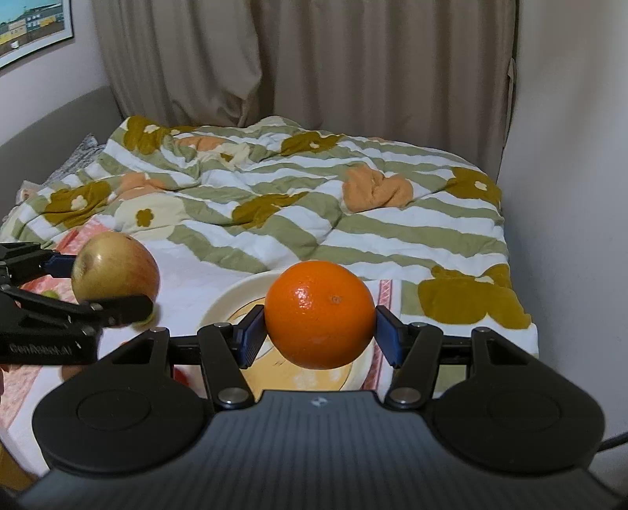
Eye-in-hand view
- how wide would u say the orange is
- about 5.0 cm
- Compute the norm of the vector from the plate at [232, 300] to the orange at [320, 314].
- about 26.1 cm
- I need to know which is nearer the camera, the plate or the orange.
- the orange
